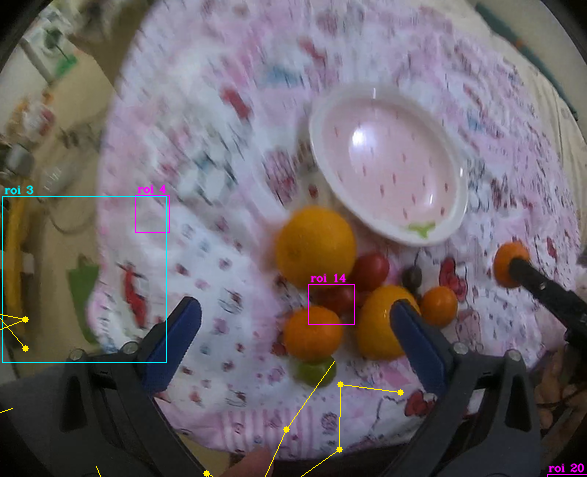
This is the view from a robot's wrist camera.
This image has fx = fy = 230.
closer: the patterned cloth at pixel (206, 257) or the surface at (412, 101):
the patterned cloth at pixel (206, 257)
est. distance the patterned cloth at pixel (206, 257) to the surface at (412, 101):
0.302 meters
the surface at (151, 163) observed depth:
0.177 meters
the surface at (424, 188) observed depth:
0.230 meters
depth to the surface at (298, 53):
0.234 meters
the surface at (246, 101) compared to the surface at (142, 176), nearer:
the surface at (142, 176)
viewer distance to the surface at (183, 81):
0.190 meters
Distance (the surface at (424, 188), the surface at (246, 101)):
0.221 meters
